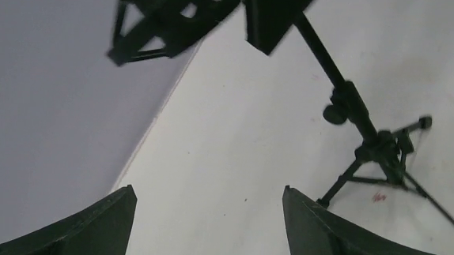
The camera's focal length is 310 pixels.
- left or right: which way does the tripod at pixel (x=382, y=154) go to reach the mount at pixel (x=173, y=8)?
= left
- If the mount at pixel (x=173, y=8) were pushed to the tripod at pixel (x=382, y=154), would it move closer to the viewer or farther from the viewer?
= farther
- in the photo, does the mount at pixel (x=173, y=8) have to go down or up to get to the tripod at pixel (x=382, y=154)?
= down
